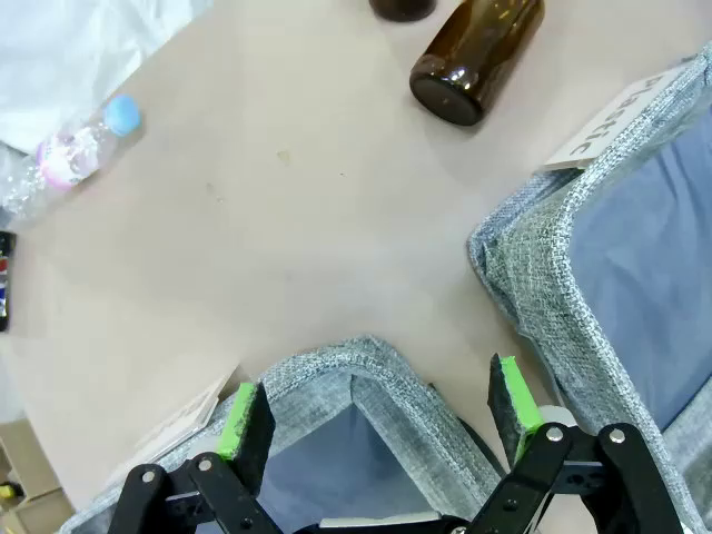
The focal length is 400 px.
| the spot at (526, 282) depth | 15 centimeters |
| camera-to-spot at (506, 213) distance | 24 centimeters |
| Euclidean distance the spot at (466, 359) to the spot at (685, 346) | 16 centimeters |
| the spot at (466, 359) depth | 24 centimeters |
